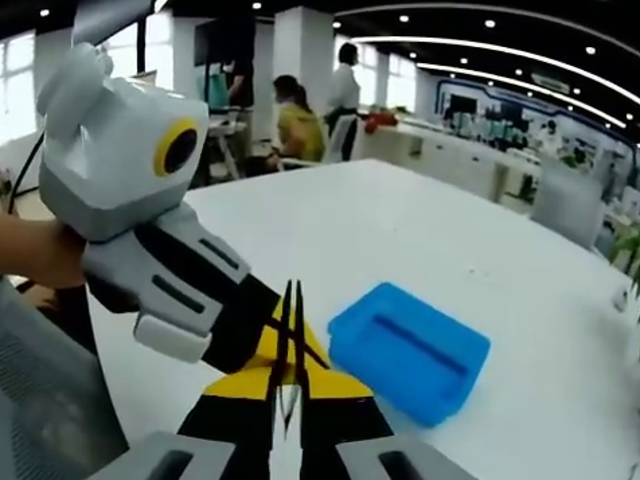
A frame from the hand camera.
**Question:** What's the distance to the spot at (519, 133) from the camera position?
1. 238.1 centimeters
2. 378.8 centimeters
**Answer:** 2.

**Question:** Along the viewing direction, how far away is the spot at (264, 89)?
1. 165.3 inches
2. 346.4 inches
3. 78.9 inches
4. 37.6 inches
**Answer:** 1.

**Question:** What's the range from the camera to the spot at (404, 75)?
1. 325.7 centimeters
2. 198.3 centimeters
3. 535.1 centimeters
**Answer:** 3.

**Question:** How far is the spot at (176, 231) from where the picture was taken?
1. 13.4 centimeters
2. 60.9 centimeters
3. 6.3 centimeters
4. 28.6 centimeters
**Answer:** 1.

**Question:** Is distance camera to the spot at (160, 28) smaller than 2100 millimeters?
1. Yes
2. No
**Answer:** 2.

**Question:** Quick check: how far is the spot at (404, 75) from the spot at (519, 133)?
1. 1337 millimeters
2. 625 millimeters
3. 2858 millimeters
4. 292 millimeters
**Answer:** 3.

